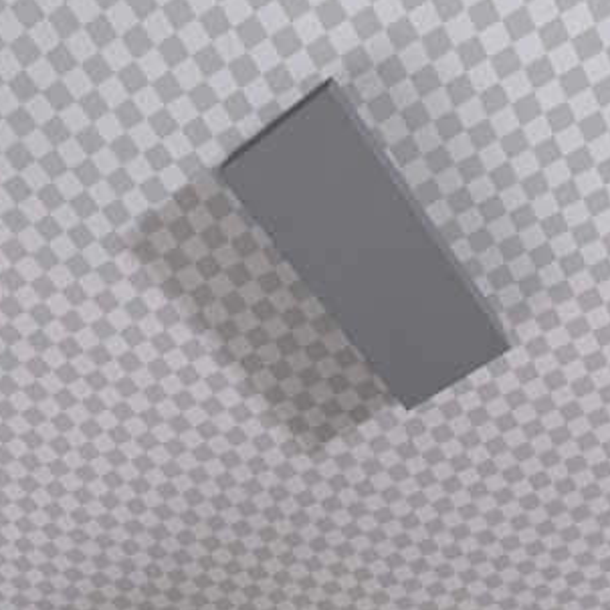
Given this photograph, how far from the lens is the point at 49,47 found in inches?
10.92

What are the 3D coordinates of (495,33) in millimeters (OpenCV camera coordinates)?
(64, -90, 266)

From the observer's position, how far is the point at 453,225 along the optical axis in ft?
0.957

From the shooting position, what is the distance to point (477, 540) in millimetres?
348

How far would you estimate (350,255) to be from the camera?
0.885 feet

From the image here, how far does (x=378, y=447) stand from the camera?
33.2 cm

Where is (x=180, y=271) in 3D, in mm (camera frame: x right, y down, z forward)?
(-48, -12, 306)

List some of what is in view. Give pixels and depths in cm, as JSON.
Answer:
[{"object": "block", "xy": [364, 245], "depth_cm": 26.8}]

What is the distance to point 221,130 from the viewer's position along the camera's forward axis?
28.4cm

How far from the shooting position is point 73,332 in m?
0.319

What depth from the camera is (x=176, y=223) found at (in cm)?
29.9
